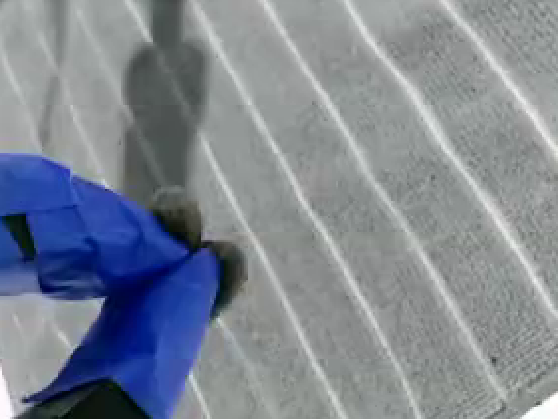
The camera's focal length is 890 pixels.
Guess how far the surface at (x=380, y=165) is from the lens.
Answer:
0.264 metres
Tell me how far into the scene the surface at (x=463, y=239) sits, measured from the camera.
Answer:
0.244 metres
Which one is closer to the lens, the surface at (x=90, y=50) or the surface at (x=362, y=116), in this image?
Answer:
The surface at (x=362, y=116)
In this photo, does the surface at (x=511, y=396) lie less than 0.5 metres from the point the shot was taken from? True or false?
Answer:
True
I want to know how far the surface at (x=74, y=84) is from the camera.
Answer:
0.370 metres
